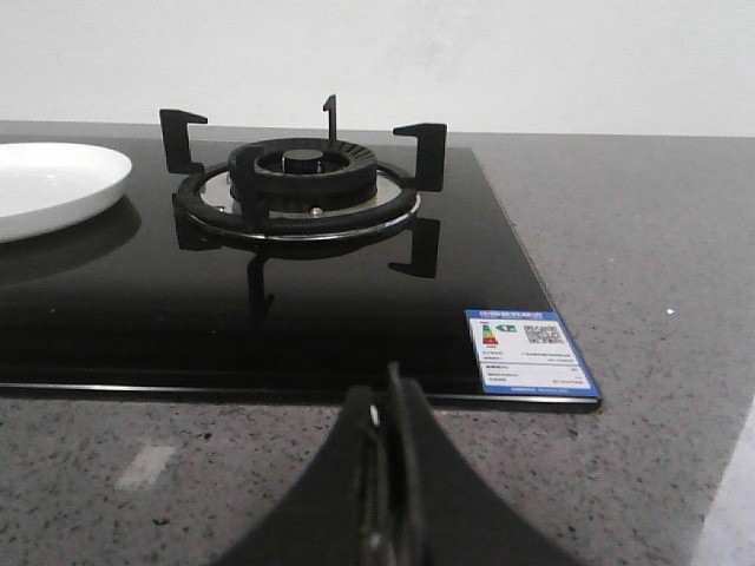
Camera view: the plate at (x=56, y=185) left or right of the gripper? left
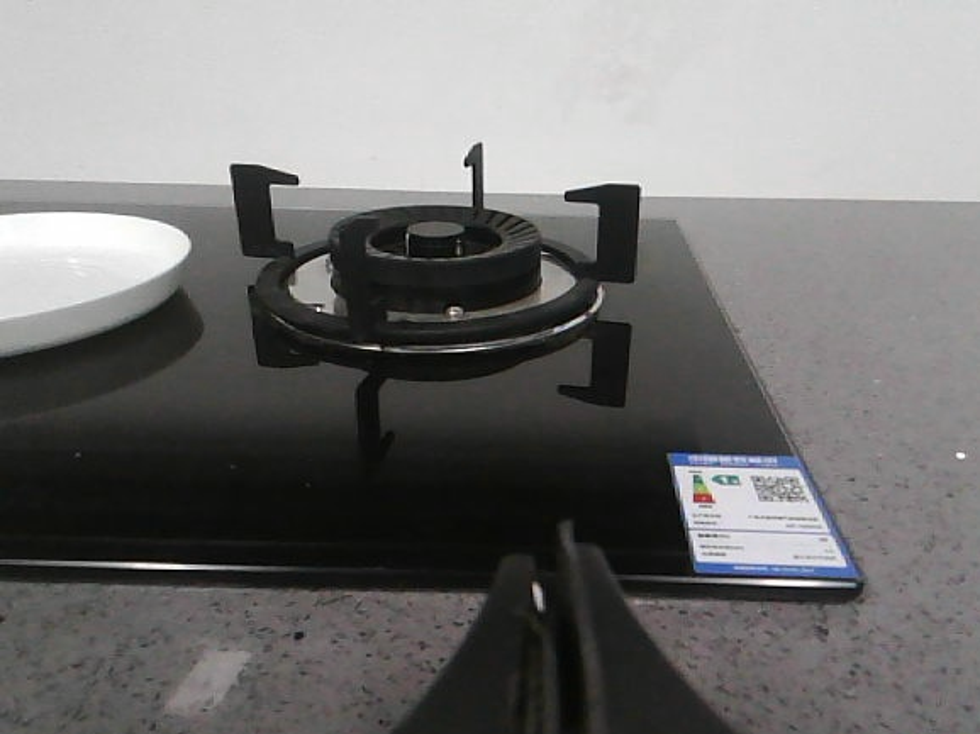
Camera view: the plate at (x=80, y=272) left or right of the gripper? left
